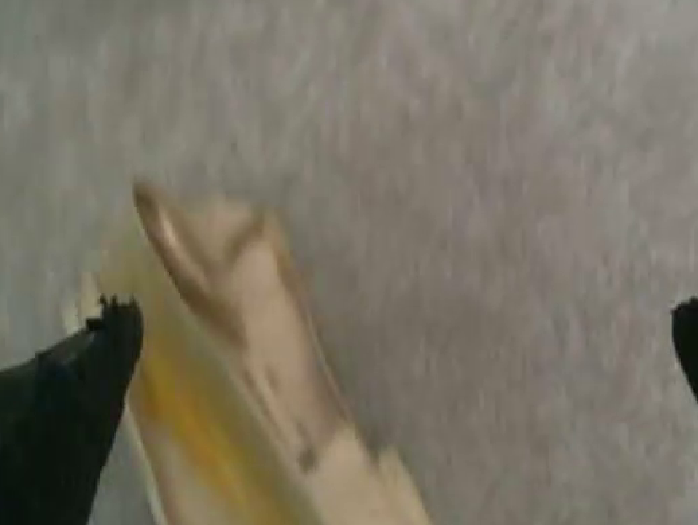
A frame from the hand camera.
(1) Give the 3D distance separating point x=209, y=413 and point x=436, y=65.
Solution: 16.4 cm
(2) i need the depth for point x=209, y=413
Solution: 21.7 cm
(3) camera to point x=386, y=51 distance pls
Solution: 30.5 cm
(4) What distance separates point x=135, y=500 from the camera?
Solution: 23.6 cm
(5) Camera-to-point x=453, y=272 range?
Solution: 28.0 cm
